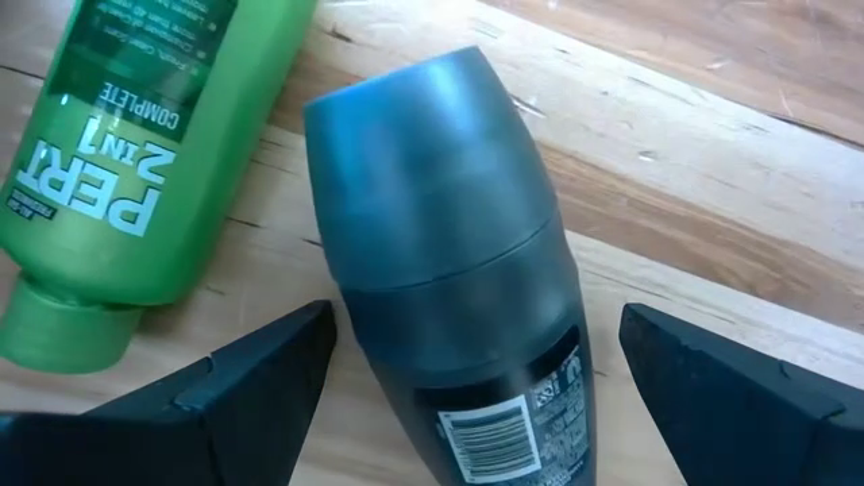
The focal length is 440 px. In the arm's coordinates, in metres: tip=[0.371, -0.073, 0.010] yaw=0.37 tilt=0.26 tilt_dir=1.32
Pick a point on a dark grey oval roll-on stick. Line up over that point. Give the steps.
Dark grey oval roll-on stick: at (448, 251)
Spot straight below the gripper: (475, 323)
Offset right in the picture ≈ -0.013 m
Offset up in the picture ≈ 0.024 m
Picture right, in the arm's axes = (cos(yaw), sin(yaw)) = (cos(0.37), sin(0.37)) = (0.932, 0.362)
Picture up, in the arm's axes = (-sin(yaw), cos(yaw)) = (-0.362, 0.932)
Move = offset right * picture right + offset up * picture up = -0.013 * (0.932, 0.362) + 0.024 * (-0.362, 0.932) = (-0.021, 0.018) m
Target = tip + move = (0.371, -0.073) + (-0.021, 0.018) = (0.350, -0.055) m
Distance to move = sqrt((-0.021)^2 + 0.018^2) = 0.028 m
Lined up to begin with (within 0.02 m)? 0.028 >= 0.02, so no
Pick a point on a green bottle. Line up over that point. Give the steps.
Green bottle: at (169, 68)
Spot straight below the gripper: (475, 323)
Offset right in the picture ≈ -0.062 m
Offset up in the picture ≈ 0.057 m
Picture right, in the arm's axes = (cos(yaw), sin(yaw)) = (cos(0.37), sin(0.37)) = (0.932, 0.362)
Picture up, in the arm's axes = (-sin(yaw), cos(yaw)) = (-0.362, 0.932)
Move = offset right * picture right + offset up * picture up = -0.062 * (0.932, 0.362) + 0.057 * (-0.362, 0.932) = (-0.078, 0.031) m
Target = tip + move = (0.371, -0.073) + (-0.078, 0.031) = (0.293, -0.042) m
Distance to move = sqrt((-0.078)^2 + 0.031^2) = 0.084 m
Lined up to begin with (within 0.02 m)? 0.084 >= 0.02, so no
